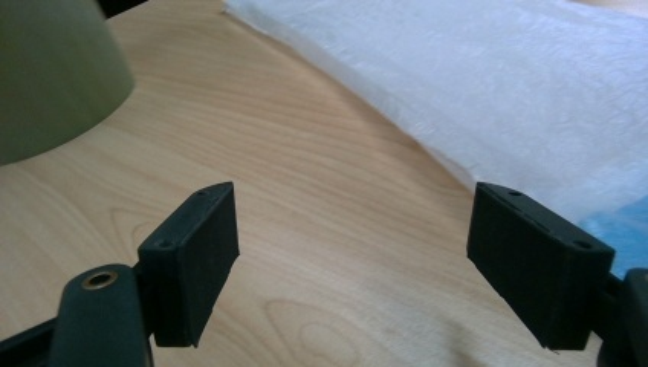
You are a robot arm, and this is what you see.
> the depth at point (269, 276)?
0.153 m
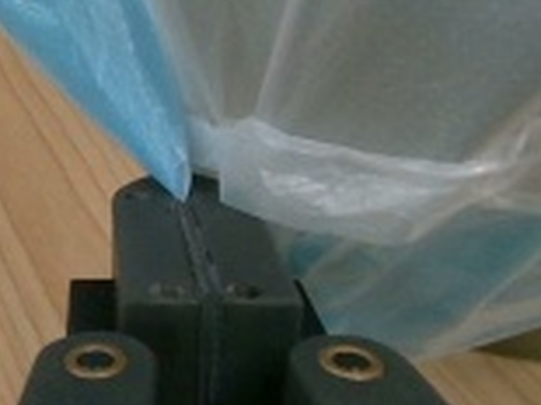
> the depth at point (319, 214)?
0.099 m
